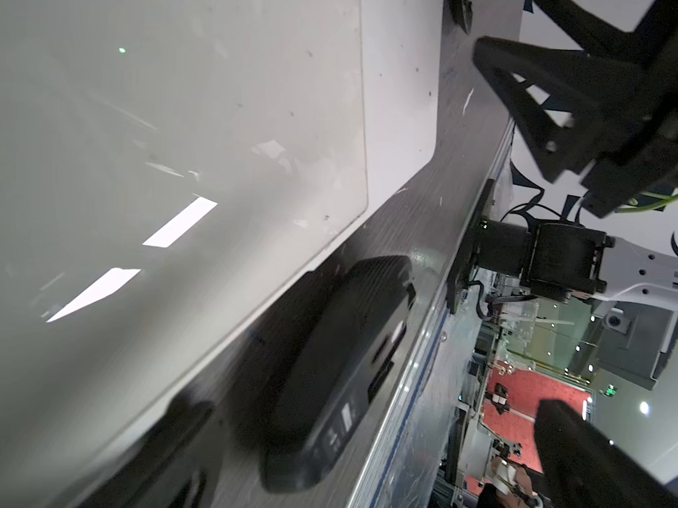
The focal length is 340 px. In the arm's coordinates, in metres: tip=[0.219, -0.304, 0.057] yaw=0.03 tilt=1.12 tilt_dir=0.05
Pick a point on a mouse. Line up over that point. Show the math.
Mouse: at (335, 373)
Where the gripper would land: (257, 365)
Gap right in the picture: about 0.014 m
Gap up in the picture: about -0.005 m
Picture right, in the arm's axes = (cos(yaw), sin(yaw)) = (cos(0.03), sin(0.03)) = (1.000, 0.030)
Picture up, in the arm's axes = (-sin(yaw), cos(yaw)) = (-0.030, 1.000)
Move = gap right * picture right + gap up * picture up = 0.014 * (1.000, 0.030) + (-0.005) * (-0.030, 1.000) = (0.014, -0.005) m
New position = tip + move = (0.219, -0.304) + (0.014, -0.005) = (0.233, -0.309) m
Distance to move = sqrt(0.014^2 + (-0.005)^2) = 0.015 m
Lined up before the move (within 0.02 m)? 0.015 < 0.02, so yes
